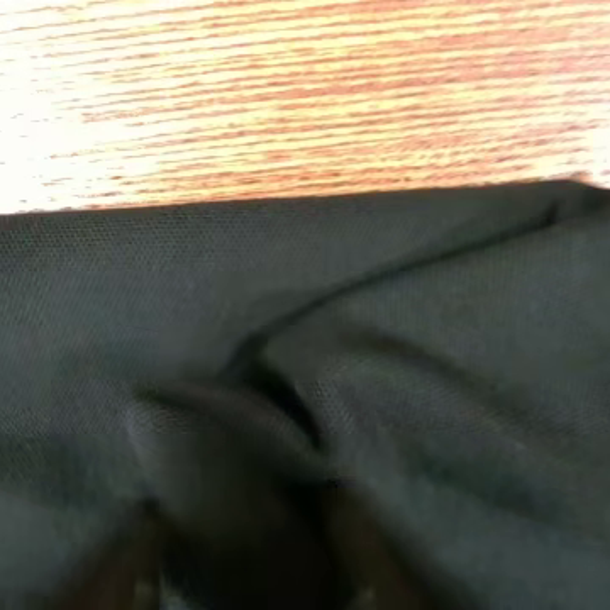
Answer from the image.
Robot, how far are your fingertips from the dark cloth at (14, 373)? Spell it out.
six centimetres

